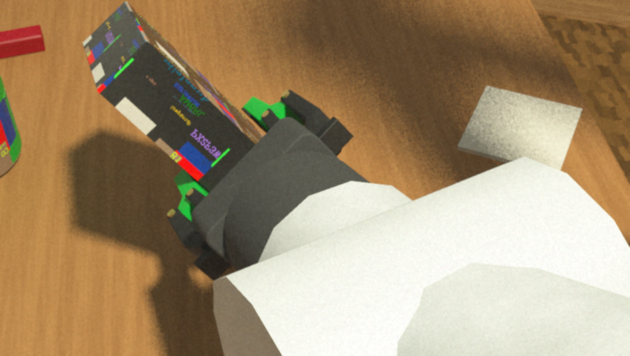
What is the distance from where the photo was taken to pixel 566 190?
0.318m

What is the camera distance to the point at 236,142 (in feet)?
1.728

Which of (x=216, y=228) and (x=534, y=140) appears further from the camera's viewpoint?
(x=534, y=140)

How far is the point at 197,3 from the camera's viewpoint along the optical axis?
0.835 m

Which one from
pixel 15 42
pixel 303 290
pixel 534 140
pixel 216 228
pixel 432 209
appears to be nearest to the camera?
pixel 303 290

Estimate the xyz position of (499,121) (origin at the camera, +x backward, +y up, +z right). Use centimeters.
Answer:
(-71.2, 4.2, 13.5)

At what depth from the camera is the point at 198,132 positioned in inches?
20.40

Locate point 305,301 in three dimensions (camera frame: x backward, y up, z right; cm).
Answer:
(-28.8, -3.7, -0.3)

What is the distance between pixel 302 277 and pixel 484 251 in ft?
0.186

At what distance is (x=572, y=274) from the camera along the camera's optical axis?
0.298 meters

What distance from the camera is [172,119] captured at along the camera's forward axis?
511mm

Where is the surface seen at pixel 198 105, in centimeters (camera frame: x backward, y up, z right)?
(-51.2, 3.8, -6.1)

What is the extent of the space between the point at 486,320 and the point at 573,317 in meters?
0.024

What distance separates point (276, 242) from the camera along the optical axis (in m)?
0.371

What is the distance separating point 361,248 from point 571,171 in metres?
0.409

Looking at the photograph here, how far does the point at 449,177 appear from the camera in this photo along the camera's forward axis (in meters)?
0.678

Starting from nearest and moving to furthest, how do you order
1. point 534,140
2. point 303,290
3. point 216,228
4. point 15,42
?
point 303,290
point 216,228
point 534,140
point 15,42

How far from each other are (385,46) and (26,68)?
0.945ft

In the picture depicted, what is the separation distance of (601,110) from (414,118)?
1263 mm

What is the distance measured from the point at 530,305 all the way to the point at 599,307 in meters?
0.020

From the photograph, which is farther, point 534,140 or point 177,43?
point 177,43

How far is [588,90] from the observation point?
1.931m

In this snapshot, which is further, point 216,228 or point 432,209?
point 216,228
